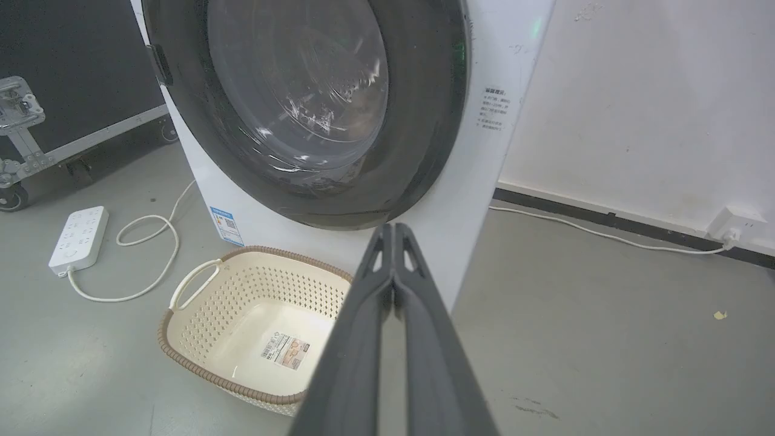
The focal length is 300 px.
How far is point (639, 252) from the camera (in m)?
0.837
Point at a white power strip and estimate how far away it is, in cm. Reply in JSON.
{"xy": [79, 243], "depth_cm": 74.9}
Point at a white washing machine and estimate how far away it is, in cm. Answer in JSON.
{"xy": [342, 99], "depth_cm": 43.1}
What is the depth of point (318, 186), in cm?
47.1
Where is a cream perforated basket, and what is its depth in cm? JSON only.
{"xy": [243, 335], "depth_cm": 60.3}
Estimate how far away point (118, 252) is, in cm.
77.0
